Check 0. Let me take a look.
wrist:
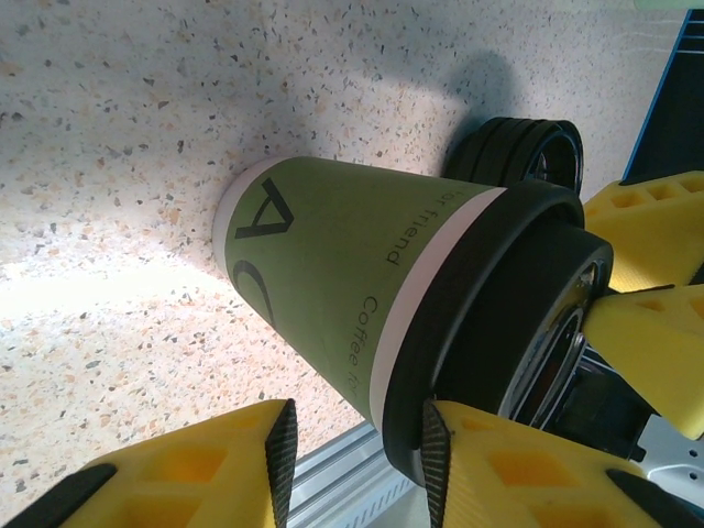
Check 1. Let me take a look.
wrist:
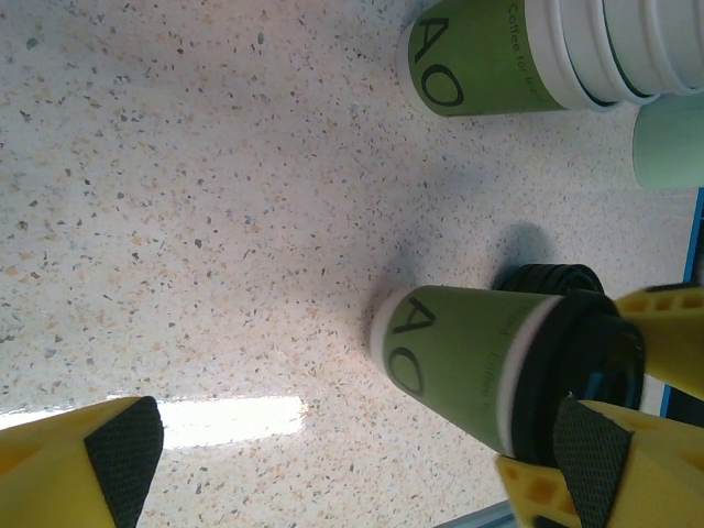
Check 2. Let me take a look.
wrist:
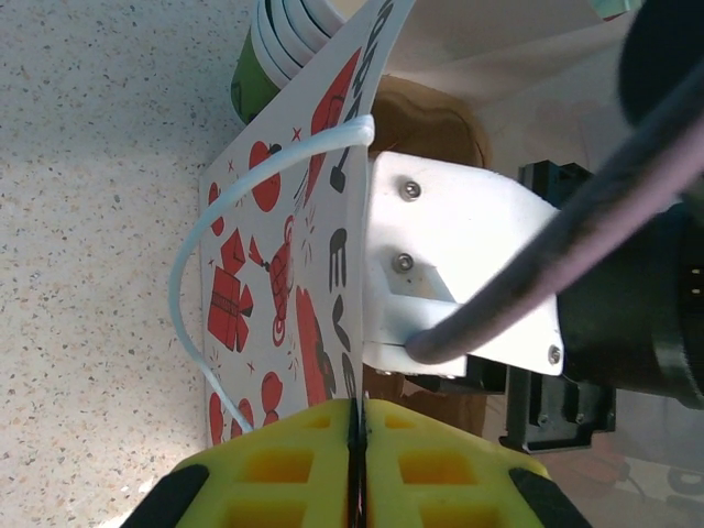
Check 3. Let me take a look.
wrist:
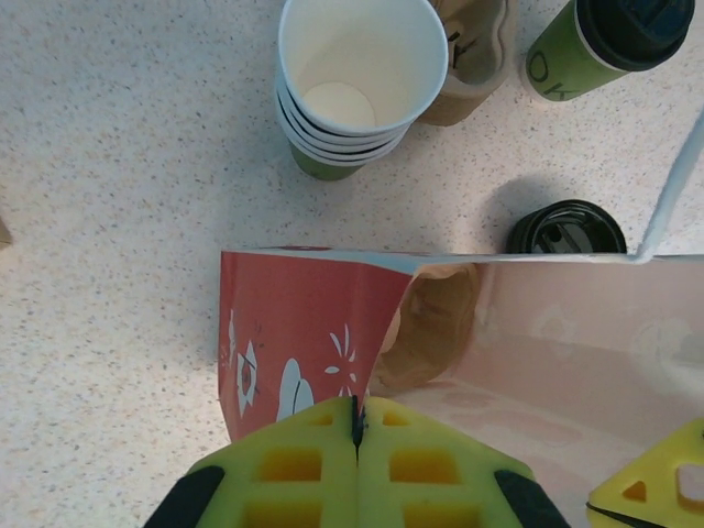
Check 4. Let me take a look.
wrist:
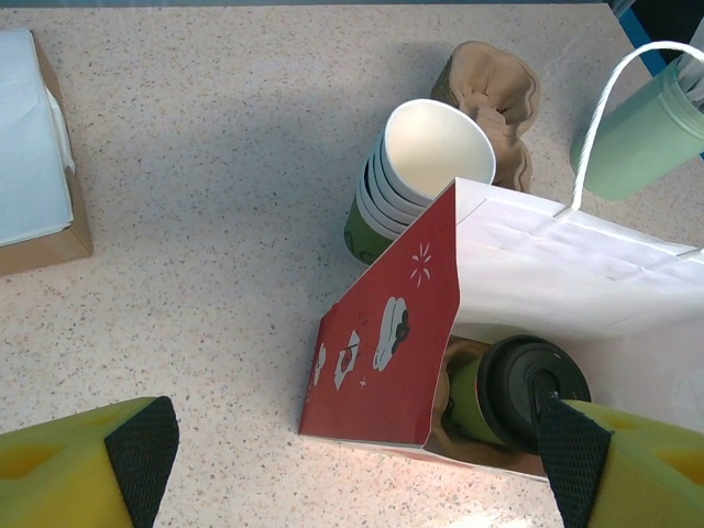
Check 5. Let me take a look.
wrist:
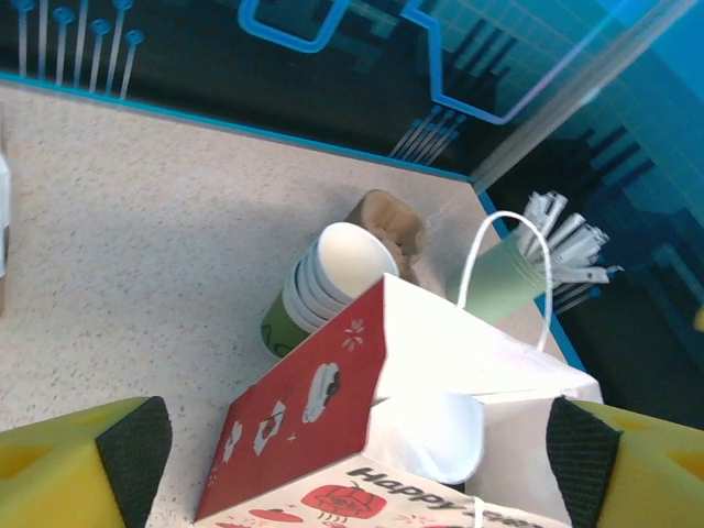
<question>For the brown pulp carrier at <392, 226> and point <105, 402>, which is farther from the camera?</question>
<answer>the brown pulp carrier at <392, 226></answer>
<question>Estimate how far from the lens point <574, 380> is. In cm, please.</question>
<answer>about 33.0 cm</answer>
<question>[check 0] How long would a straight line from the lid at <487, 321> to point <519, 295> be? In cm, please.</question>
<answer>about 0.9 cm</answer>
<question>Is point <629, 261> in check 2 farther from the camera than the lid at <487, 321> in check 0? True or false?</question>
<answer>true</answer>
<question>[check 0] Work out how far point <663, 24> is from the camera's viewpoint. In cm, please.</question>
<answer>about 48.4 cm</answer>
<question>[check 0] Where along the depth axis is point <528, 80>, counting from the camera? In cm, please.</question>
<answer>about 30.3 cm</answer>
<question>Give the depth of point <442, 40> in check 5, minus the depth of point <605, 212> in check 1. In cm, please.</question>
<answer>22.8 cm</answer>
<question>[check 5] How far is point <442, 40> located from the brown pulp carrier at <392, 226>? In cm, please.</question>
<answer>about 32.4 cm</answer>
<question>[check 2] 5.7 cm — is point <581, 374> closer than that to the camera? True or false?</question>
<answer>false</answer>
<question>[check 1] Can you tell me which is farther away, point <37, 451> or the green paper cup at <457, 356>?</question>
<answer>the green paper cup at <457, 356></answer>
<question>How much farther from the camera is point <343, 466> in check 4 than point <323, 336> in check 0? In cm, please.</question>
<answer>26.4 cm</answer>
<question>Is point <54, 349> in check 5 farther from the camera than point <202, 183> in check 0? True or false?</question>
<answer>true</answer>
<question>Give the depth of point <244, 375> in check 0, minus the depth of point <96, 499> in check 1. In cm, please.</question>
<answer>13.4 cm</answer>
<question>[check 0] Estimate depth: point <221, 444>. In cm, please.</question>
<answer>about 7.0 cm</answer>
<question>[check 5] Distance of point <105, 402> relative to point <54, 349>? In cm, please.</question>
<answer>about 6.6 cm</answer>
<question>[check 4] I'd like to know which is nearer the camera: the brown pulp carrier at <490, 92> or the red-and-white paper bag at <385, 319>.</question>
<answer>the red-and-white paper bag</answer>
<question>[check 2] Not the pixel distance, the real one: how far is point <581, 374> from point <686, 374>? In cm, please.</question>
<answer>about 3.0 cm</answer>
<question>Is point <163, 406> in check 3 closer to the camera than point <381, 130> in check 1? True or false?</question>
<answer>false</answer>
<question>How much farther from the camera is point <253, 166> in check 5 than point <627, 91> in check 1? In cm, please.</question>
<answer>46.8 cm</answer>
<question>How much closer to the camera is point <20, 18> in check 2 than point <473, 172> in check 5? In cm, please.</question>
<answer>76.8 cm</answer>
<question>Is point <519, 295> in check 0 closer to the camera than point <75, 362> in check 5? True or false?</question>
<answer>true</answer>
